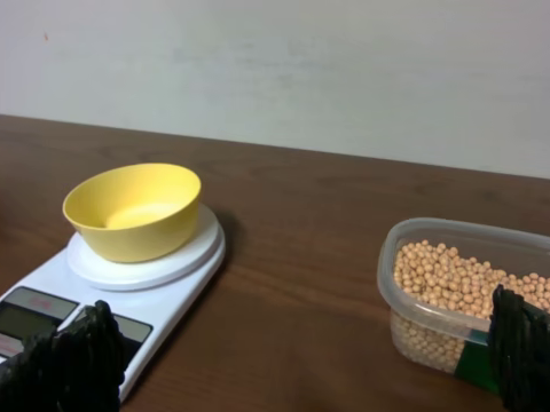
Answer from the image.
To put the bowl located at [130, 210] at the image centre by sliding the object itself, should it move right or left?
Right.

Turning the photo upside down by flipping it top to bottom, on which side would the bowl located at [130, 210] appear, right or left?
Left.

